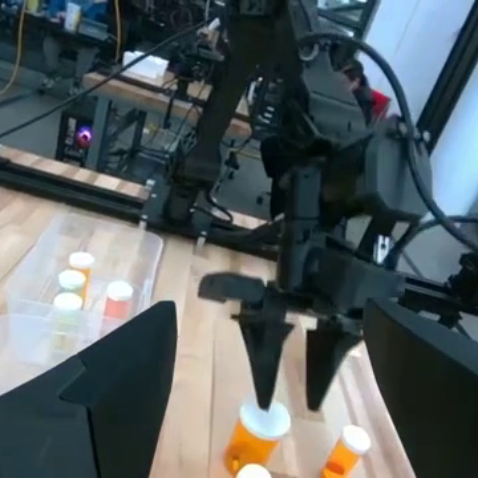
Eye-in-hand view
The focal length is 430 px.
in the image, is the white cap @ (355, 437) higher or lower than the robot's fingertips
lower
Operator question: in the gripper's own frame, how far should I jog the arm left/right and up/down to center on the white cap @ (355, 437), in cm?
10.7 cm right, 25.2 cm down
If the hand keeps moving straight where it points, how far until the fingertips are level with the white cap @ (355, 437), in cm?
21.7 cm
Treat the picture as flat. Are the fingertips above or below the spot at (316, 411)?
above
